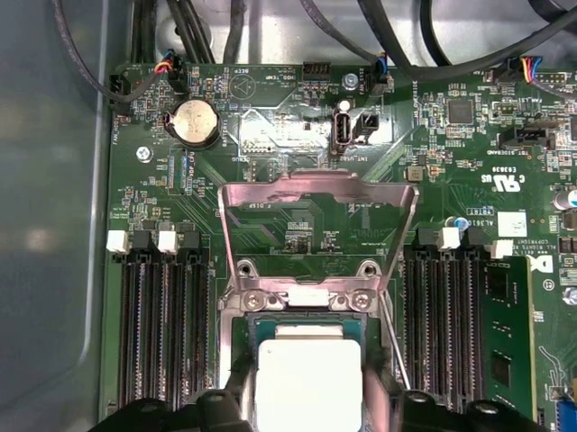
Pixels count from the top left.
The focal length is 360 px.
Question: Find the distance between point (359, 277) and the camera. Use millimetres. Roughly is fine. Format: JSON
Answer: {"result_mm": 158}

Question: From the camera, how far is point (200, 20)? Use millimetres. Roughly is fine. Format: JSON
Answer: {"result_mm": 186}

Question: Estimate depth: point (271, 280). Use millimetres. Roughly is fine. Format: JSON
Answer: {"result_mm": 156}

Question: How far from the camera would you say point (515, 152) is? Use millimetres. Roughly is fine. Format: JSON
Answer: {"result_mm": 166}

